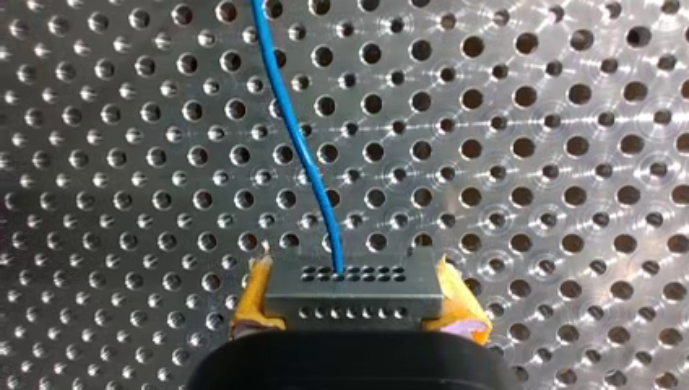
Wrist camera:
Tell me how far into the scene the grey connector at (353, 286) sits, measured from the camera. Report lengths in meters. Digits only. 0.114
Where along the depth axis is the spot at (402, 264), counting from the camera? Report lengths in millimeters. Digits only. 122
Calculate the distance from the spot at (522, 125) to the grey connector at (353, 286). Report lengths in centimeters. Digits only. 11.8
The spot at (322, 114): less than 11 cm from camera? No.
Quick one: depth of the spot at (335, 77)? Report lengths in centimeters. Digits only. 20.4
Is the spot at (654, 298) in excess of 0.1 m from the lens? Yes.
